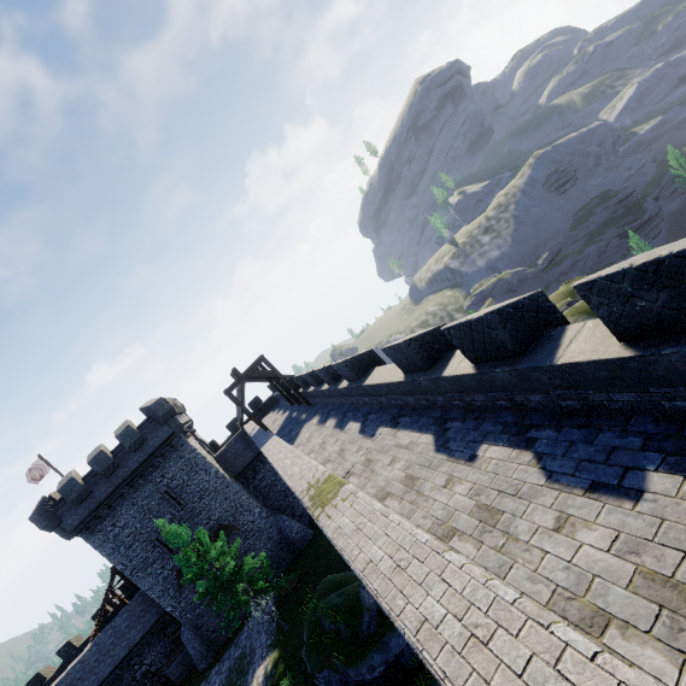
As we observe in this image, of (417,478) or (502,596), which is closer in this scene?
(502,596)

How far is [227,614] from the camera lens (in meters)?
22.8

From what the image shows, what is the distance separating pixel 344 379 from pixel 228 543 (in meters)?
21.2

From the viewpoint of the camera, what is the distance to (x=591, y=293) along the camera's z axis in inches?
186

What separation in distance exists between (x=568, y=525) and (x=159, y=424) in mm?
30370

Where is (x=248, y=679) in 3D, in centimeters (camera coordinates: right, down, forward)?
(-577, 2064, 2258)

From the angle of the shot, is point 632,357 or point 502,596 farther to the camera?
point 632,357

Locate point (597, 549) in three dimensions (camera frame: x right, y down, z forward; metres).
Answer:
(2.79, 2.28, 4.23)

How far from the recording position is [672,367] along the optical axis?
433 centimetres

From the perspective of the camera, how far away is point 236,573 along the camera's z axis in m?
22.0

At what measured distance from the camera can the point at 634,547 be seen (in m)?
3.95

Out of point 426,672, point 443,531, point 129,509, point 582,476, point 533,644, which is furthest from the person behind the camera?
point 129,509

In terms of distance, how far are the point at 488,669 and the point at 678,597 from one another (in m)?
1.87

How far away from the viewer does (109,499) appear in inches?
1092

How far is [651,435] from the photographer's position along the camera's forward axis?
486 centimetres

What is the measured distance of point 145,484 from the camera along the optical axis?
95.0 feet

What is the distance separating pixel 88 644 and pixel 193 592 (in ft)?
33.9

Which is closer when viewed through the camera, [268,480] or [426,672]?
[426,672]

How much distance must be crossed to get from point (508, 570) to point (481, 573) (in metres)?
1.37

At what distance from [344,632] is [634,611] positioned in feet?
51.2

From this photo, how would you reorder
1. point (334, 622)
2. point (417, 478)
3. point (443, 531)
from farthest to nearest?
point (334, 622) → point (417, 478) → point (443, 531)

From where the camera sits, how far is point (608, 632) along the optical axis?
3.53 meters

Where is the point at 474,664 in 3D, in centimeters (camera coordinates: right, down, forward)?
(108, 266, 309)
